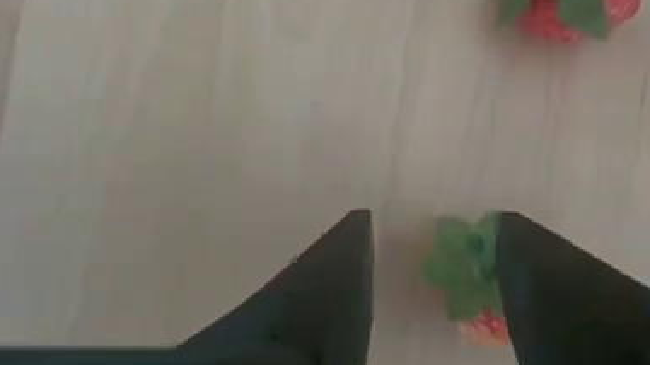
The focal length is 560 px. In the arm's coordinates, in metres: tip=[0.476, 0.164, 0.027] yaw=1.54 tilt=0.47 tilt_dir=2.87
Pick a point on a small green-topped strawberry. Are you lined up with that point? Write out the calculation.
Small green-topped strawberry: pixel (473, 287)
Going straight down, the gripper lands at: (410, 245)
Error right in the picture ≈ 0.015 m
Error up in the picture ≈ -0.011 m
Picture right, in the arm's axes = (cos(yaw), sin(yaw)) = (cos(1.54), sin(1.54)) = (0.031, 1.000)
Picture up, in the arm's axes = (-sin(yaw), cos(yaw)) = (-1.000, 0.031)
Move = error right × picture right + error up × picture up = 0.015 × (0.031, 1.000) + (-0.011) × (-1.000, 0.031) = (0.011, 0.015) m
New position = tip + move = (0.476, 0.164) + (0.011, 0.015) = (0.487, 0.179) m
Distance to move = √(0.011² + 0.015²) = 0.019 m
Lined up (within 0.02 m)? 0.019 < 0.02, so yes
